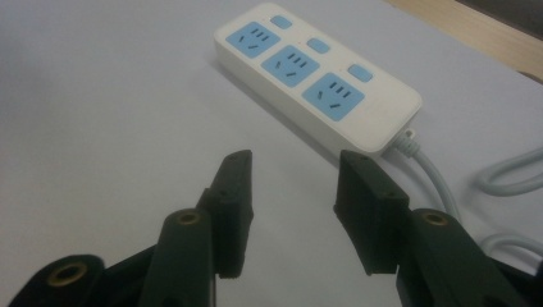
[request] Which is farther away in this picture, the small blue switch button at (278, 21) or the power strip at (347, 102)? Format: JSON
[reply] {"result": "small blue switch button"}
